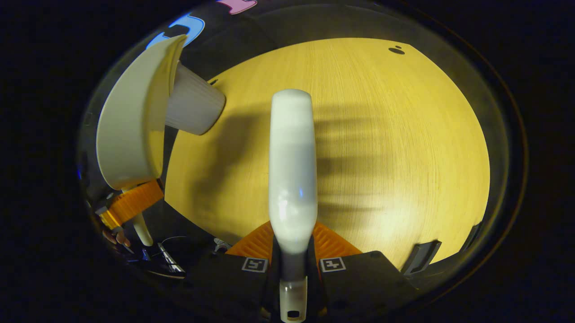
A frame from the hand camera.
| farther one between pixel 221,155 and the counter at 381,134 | pixel 221,155 |
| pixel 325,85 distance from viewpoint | 26 centimeters |
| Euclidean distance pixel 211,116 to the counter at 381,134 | 44 centimeters |
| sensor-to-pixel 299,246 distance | 9 centimeters |
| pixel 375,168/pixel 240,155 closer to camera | pixel 375,168 |
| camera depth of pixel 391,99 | 19 centimeters |
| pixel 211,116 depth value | 37 centimeters |
